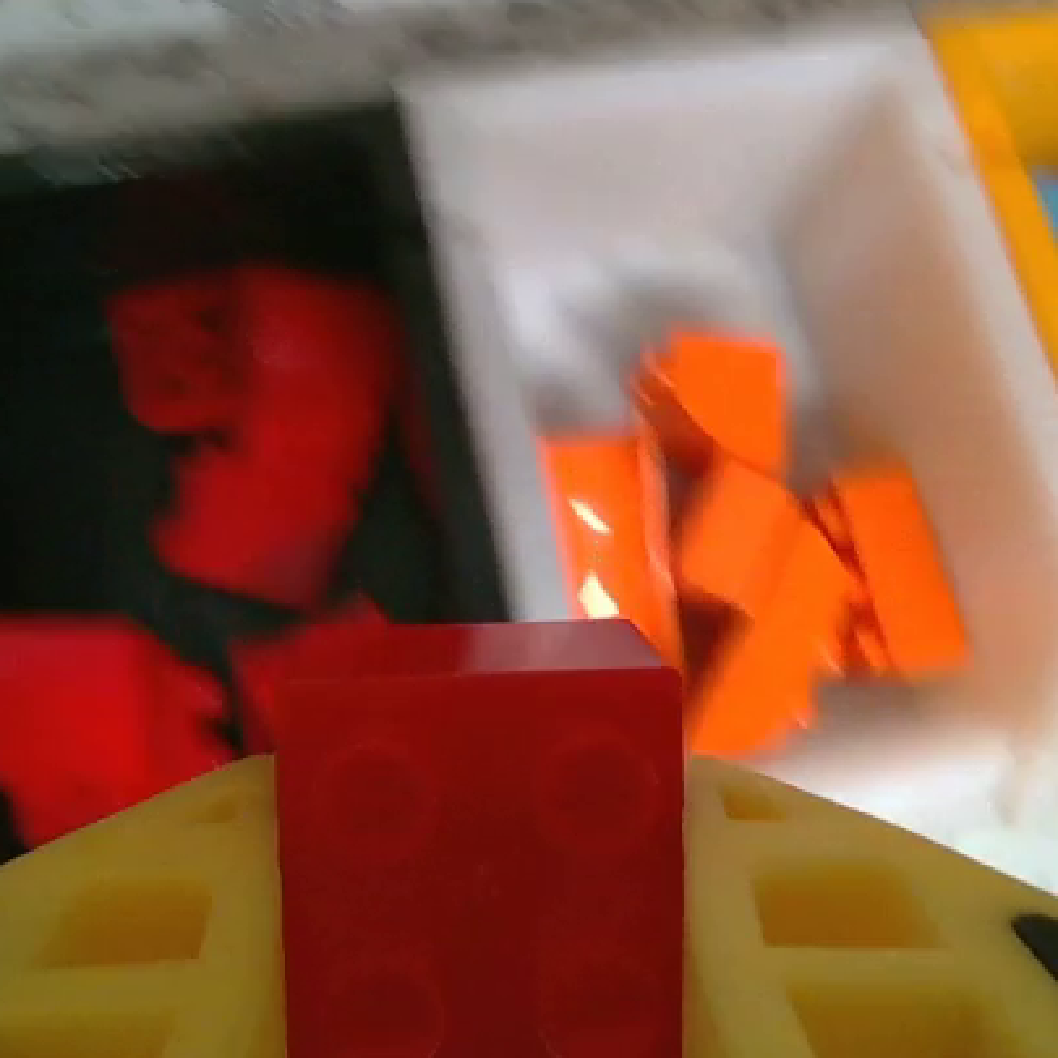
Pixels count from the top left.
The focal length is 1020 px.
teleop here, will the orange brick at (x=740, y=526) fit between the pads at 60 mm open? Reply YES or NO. YES
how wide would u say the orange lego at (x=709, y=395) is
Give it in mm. 36
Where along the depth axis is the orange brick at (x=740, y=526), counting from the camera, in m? 0.241
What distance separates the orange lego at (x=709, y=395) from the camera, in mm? 250
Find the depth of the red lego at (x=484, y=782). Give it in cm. 6.5
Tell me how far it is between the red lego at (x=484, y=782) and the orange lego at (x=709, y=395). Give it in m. 0.198
